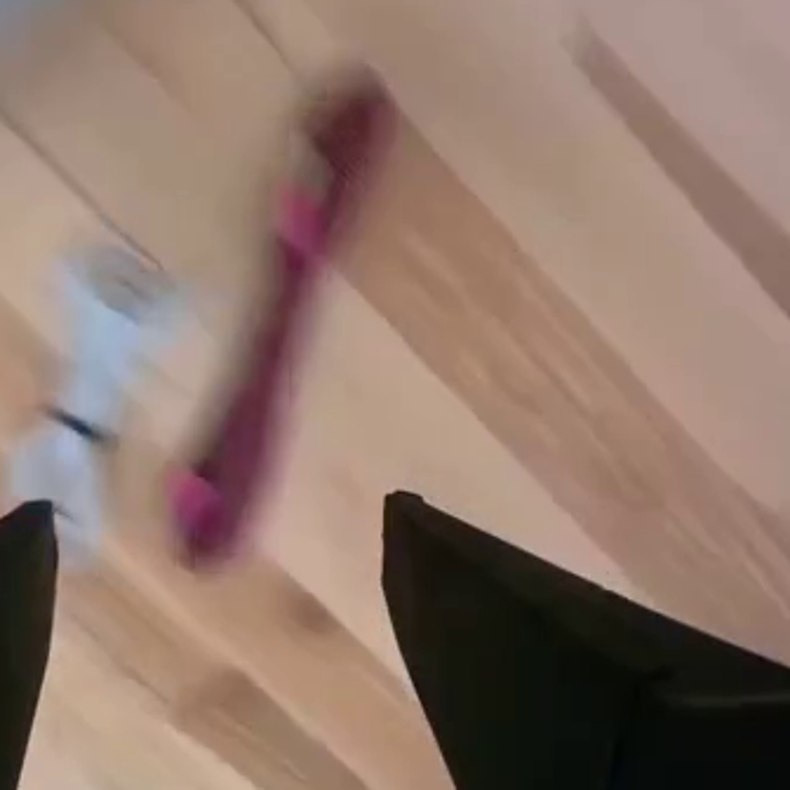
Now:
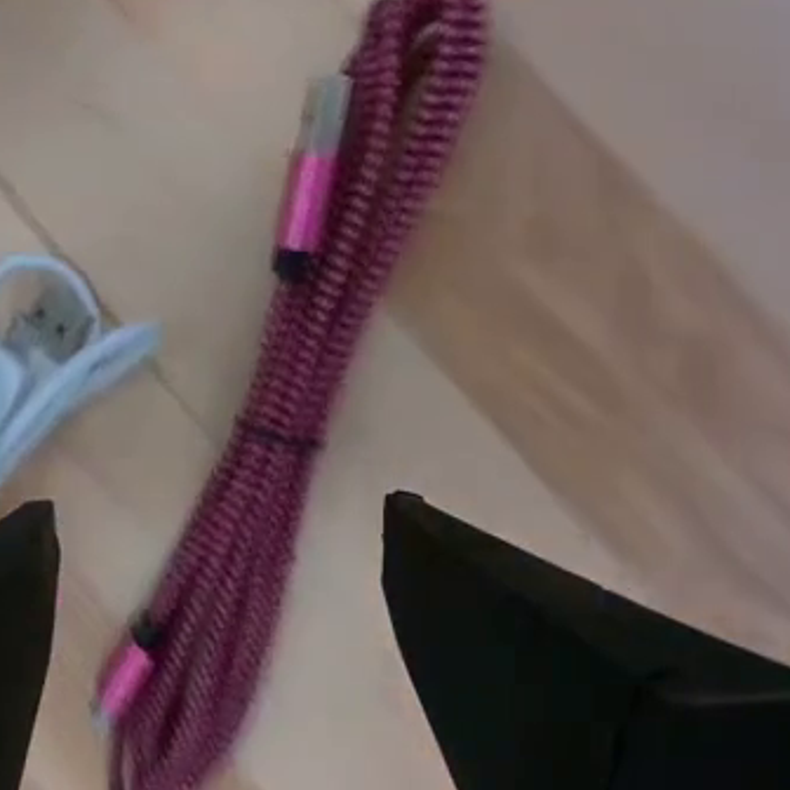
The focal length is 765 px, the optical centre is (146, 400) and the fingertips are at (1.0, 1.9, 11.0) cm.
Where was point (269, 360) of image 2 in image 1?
[269, 303]
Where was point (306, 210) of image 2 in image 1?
[290, 216]
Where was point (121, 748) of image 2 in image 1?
[181, 527]
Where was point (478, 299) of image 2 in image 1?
[391, 263]
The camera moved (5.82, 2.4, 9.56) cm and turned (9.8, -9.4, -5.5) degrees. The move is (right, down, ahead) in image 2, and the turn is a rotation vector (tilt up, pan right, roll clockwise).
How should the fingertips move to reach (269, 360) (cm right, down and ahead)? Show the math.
In image 1: (269, 303)
Lens distortion: small
Corrected for the turn = (269, 303) rotated by (-9.8, 9.4, 5.5) degrees = (404, 452)
Disparity in x = 404 - 269 = 135 px
Pixels from centre = 404 - 146 = 258 px
Depth = (focal length * move right - pixels from centre * move ahead) / disparity = (765 * 5.82 - 258 * 9.56) / 135 = (4452.3 - 2466.48) / 135 = 1985.82 / 135 = 14.7 cm
Right of the camera = (x - centre x) * depth / focal length = (269 - 146) * 14.7 / 765 = 2.4 cm
Down from the camera = (y - centre y) * depth / focal length = (360 - 400) * 14.7 / 765 = -0.8 cm
Offset = (right, down, depth) - fingertips = (2.4, -0.8, 14.7) - (1.0, 1.9, 11.0) = (1.4, -2.7, 3.7) cm
Would closing now pinch that exact spot? no
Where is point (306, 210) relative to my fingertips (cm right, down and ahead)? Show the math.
In image 1: (290, 216)
Lens distortion: small
Corrected for the turn = (290, 216) rotated by (-9.8, 9.4, 5.5) degrees = (431, 366)
Disparity in y = 366 - 210 = 156 px
Pixels from centre = 366 - 400 = -34 px
Depth = (focal length * move down - pixels from centre * move ahead) / disparity = (765 * 2.4 - (-34) * 9.56) / 156 = (1836 - (-325.04)) / 156 = 2161.04 / 156 = 13.9 cm
Right of the camera = (x - centre x) * depth / focal length = (306 - 146) * 13.9 / 765 = 2.9 cm
Down from the camera = (y - centre y) * depth / focal length = (210 - 400) * 13.9 / 765 = -3.5 cm
Offset = (right, down, depth) - fingertips = (2.9, -3.5, 13.9) - (1.0, 1.9, 11.0) = (1.9, -5.4, 2.9) cm
Would closing now pinch that exact spot? no
